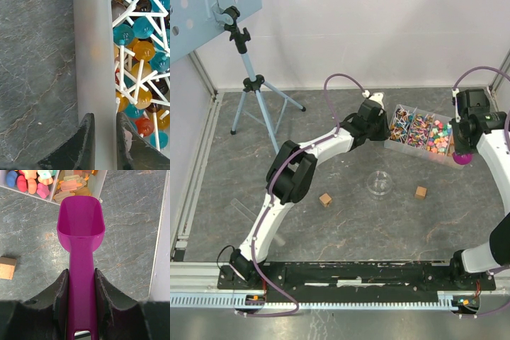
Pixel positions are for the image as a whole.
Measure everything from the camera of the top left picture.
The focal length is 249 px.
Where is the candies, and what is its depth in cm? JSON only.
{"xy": [143, 35], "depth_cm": 15.9}
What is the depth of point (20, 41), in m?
0.161
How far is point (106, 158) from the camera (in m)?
0.139
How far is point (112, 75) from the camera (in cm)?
12.6
